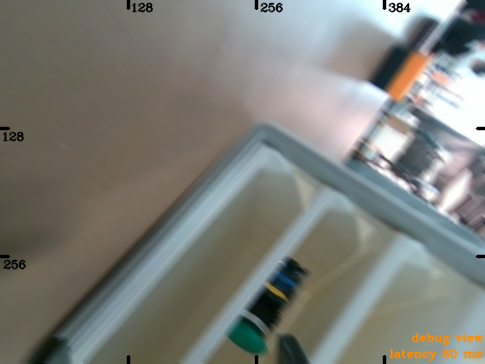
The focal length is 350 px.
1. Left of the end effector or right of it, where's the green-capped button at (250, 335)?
I'm going with right.
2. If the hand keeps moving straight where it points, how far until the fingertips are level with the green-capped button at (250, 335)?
The green-capped button at (250, 335): 103 mm.
